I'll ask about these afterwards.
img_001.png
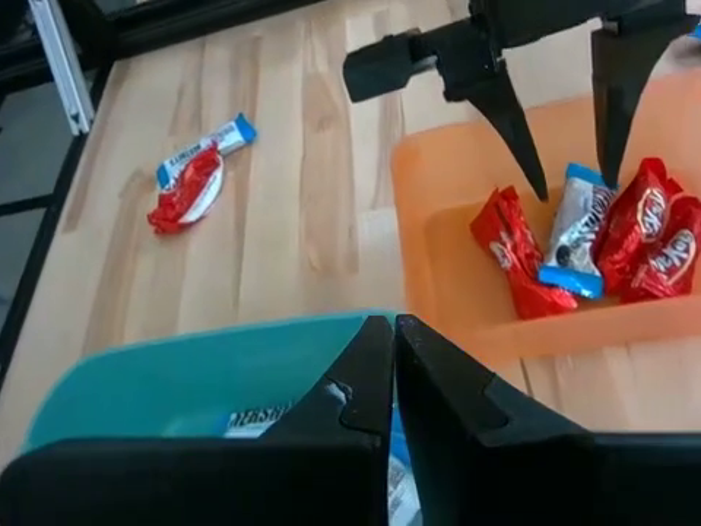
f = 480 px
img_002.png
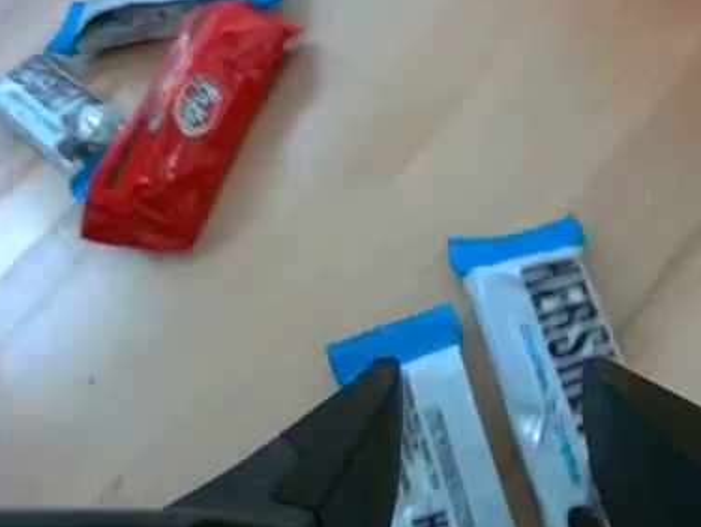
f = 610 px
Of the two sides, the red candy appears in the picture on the left.
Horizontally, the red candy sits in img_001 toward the right.
